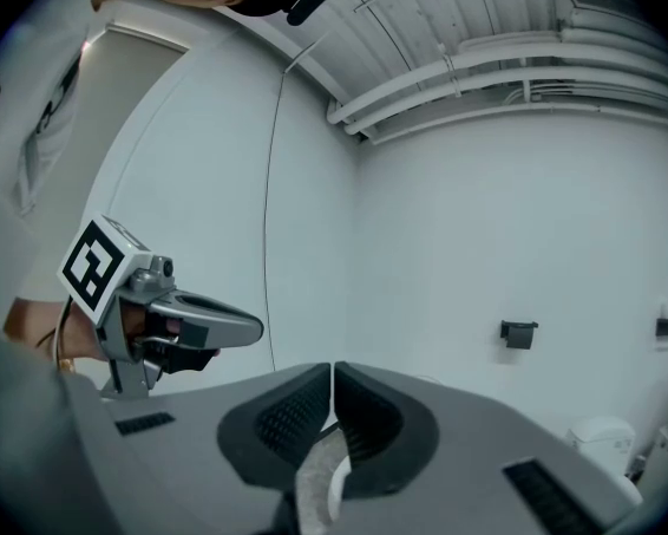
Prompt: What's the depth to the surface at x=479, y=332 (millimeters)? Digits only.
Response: 807

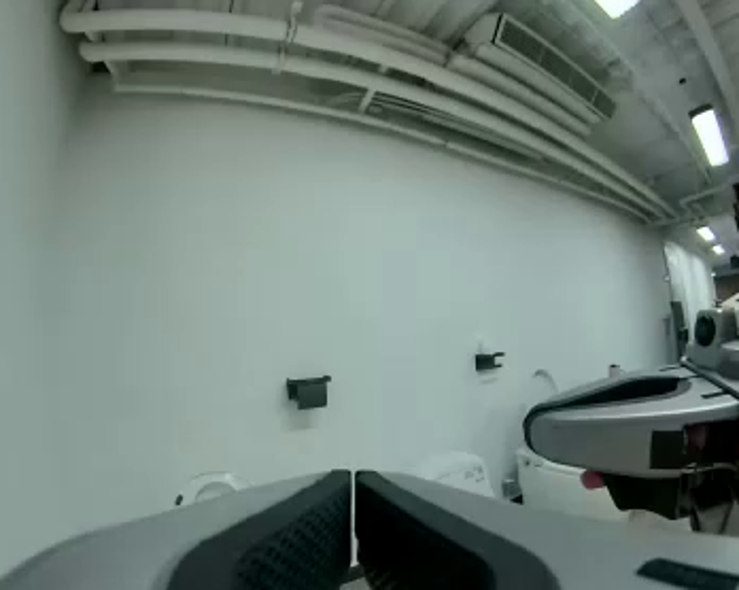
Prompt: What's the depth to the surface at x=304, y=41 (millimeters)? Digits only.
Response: 1213

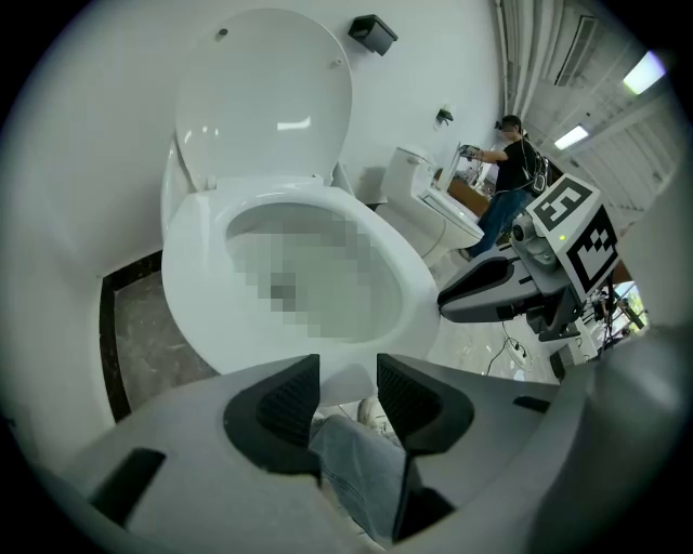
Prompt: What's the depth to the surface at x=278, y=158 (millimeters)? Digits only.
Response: 305

